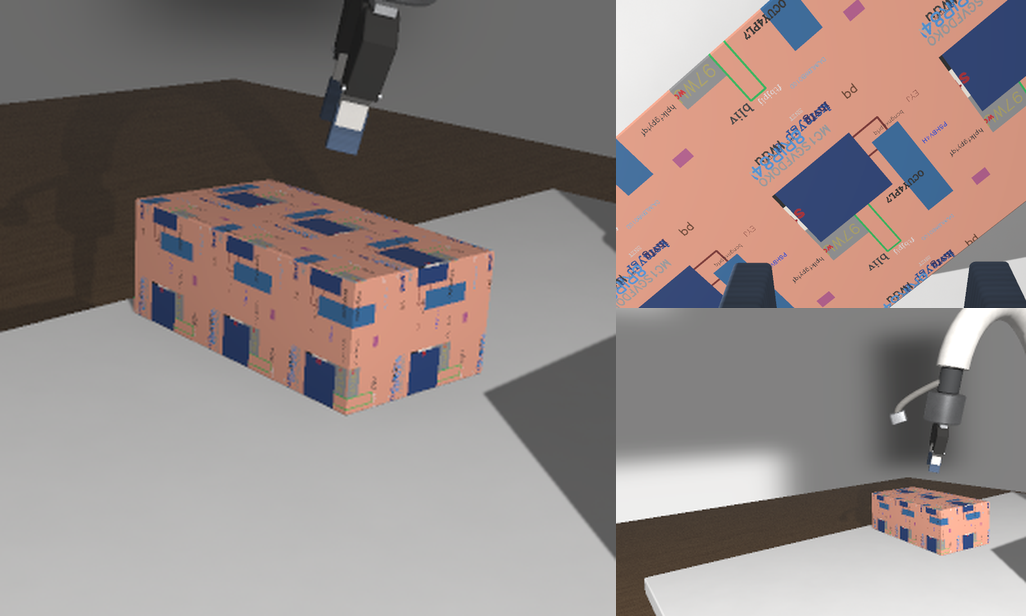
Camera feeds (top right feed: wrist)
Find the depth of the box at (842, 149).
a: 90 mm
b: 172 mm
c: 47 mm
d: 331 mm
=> b
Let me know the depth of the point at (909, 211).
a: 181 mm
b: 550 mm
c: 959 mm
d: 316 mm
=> a
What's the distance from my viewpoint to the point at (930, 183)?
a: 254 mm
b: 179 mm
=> b
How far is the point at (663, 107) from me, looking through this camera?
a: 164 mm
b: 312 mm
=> a
